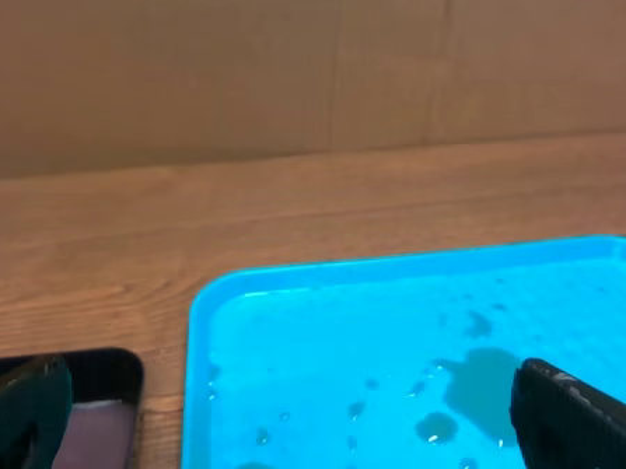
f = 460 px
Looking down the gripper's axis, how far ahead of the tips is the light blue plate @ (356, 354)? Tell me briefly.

6.7 inches.

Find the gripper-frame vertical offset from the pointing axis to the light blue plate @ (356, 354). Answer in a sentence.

The gripper should go 6.0 inches down.

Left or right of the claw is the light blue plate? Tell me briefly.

My answer: right.

